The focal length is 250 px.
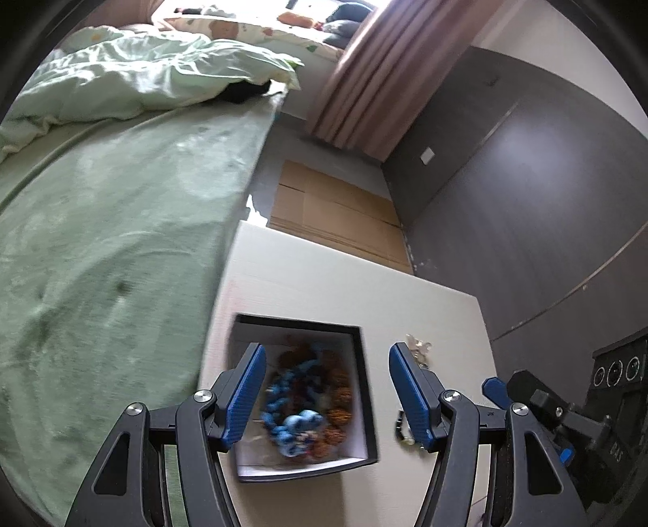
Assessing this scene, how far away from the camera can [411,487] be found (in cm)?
18.9

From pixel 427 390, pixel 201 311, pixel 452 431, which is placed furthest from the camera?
pixel 201 311

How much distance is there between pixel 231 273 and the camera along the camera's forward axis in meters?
0.24

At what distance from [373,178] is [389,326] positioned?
1401mm

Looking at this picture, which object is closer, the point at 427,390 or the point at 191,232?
the point at 427,390

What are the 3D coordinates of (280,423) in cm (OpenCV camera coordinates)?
(-3.2, 9.9, 15.4)

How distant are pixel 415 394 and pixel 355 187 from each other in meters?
1.36

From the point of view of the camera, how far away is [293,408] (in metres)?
0.17

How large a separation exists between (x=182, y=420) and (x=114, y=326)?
0.17 meters

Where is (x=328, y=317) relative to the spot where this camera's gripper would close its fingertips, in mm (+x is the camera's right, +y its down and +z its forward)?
(2, 3, 134)

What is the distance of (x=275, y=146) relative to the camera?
3.991 feet

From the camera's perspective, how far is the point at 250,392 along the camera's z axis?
0.298 feet

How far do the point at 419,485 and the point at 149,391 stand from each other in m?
0.28

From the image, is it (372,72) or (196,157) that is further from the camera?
(372,72)

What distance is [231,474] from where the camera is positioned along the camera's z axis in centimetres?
14.2

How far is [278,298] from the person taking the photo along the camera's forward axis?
0.821ft

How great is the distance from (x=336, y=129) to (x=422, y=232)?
0.82 meters

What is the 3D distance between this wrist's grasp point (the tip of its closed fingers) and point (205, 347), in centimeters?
13.1

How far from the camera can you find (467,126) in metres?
0.88

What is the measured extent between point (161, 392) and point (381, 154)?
1.72 metres

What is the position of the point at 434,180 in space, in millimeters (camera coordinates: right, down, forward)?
(539, -505, 1085)

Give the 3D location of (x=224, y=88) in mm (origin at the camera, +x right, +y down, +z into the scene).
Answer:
(-232, -441, 409)

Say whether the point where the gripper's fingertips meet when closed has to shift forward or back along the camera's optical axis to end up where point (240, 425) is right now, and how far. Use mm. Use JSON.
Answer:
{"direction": "back", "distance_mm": 55}

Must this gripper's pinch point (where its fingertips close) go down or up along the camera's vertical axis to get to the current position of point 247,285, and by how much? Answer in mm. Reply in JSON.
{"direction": "up", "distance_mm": 31}

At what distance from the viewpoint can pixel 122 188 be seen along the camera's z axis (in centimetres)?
22.2

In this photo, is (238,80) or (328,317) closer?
(328,317)

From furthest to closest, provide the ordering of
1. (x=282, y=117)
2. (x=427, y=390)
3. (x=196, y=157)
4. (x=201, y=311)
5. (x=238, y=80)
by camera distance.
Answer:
(x=282, y=117) → (x=238, y=80) → (x=196, y=157) → (x=201, y=311) → (x=427, y=390)
